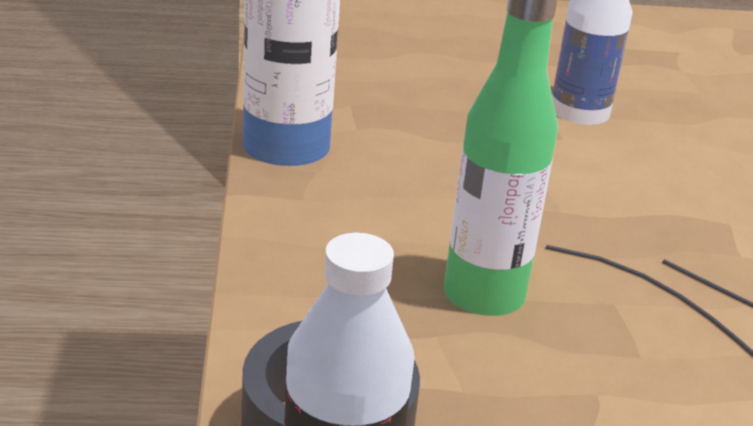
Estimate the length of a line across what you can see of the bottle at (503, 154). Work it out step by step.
Physical size ≈ 5.8 cm
Opposite edges: (463, 149), (552, 162)
Size in the image = √((552 − 463)² + (162 − 149)²) = 90 px
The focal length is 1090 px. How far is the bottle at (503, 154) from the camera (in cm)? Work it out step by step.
Depth = focal length × physical size / size in the image = 1090 × 5.8 / 90 = 70.2 cm
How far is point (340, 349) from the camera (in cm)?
48.9
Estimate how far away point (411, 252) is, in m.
0.83
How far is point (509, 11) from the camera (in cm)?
67.3
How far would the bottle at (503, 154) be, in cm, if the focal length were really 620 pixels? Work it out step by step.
Depth = focal length × physical size / size in the image = 620 × 5.8 / 90 = 40.0 cm
